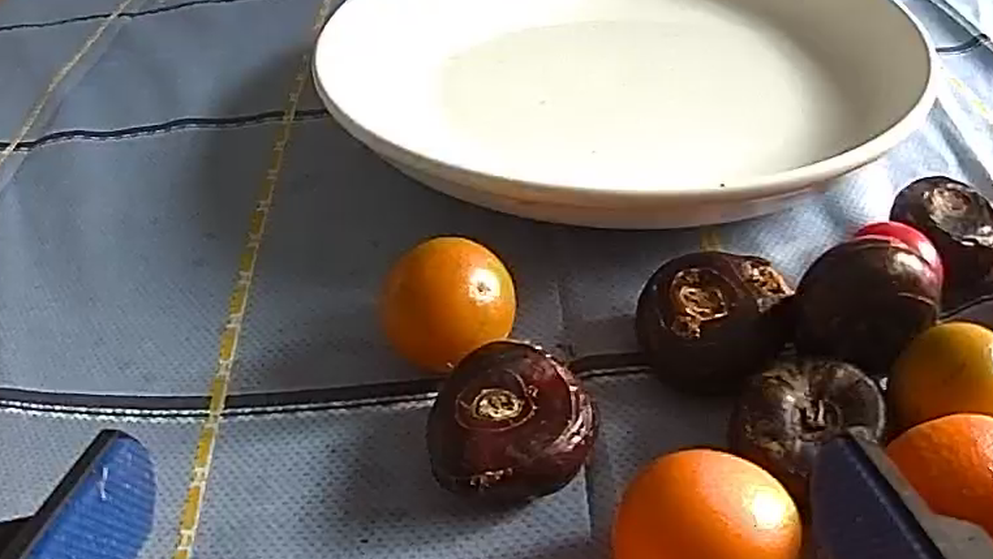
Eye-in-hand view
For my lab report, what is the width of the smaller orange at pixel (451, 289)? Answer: approximately 3.7 cm
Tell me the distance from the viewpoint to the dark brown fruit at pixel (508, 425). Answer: approximately 18.4 cm
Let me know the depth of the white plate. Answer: approximately 34.4 cm
